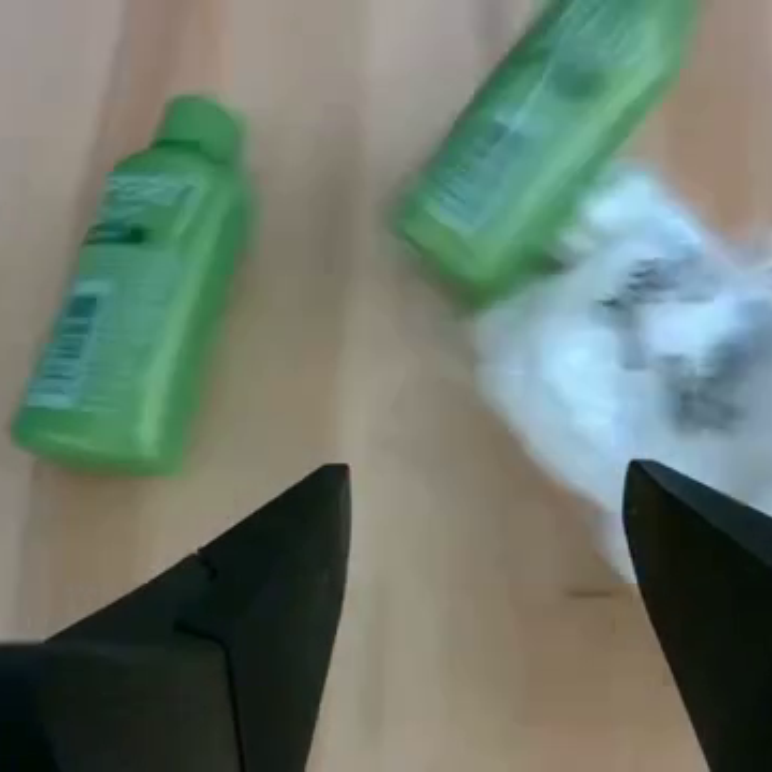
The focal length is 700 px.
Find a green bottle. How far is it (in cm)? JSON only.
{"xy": [104, 419], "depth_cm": 14.8}
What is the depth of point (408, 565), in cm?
16.7
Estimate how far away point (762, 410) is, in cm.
14.6
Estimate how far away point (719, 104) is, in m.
0.216
